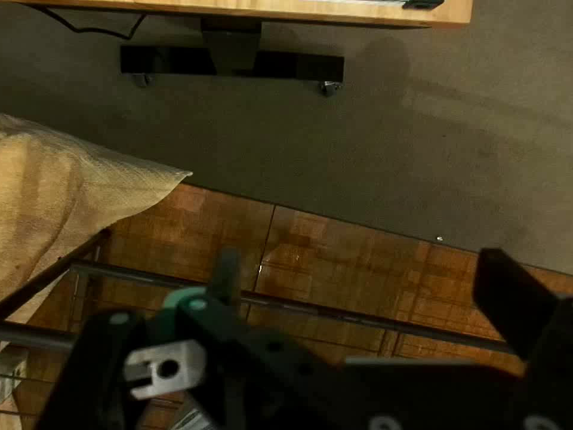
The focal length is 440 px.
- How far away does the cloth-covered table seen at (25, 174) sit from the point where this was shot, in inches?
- Roughly 23.2 in.
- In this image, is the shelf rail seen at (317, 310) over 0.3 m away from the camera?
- Yep.
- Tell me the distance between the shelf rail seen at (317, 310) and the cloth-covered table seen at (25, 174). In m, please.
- Roughly 0.433 m.
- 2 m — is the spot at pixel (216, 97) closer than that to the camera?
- Yep.
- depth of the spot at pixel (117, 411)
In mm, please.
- Roughly 82 mm.
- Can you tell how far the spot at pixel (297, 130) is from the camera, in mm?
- Roughly 1365 mm.
